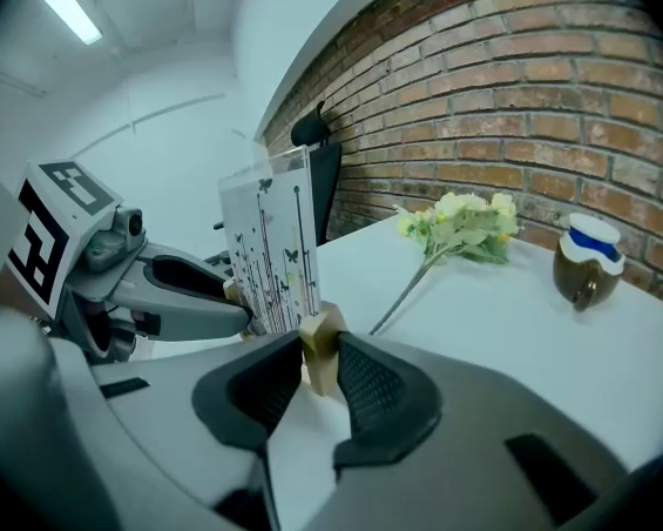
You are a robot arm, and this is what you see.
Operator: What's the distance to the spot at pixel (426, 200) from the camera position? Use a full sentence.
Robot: The camera sees the spot at pixel (426, 200) at a depth of 50.4 centimetres.
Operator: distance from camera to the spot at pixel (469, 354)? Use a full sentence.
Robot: The spot at pixel (469, 354) sits 13.0 centimetres from the camera.
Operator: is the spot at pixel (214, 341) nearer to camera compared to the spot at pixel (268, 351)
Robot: no
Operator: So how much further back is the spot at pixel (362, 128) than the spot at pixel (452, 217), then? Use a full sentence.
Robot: The distance from the camera to the spot at pixel (362, 128) exceeds that to the spot at pixel (452, 217) by 36.1 centimetres.
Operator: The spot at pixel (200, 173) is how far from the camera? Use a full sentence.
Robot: The estimated depth of the spot at pixel (200, 173) from the camera is 170.5 centimetres.
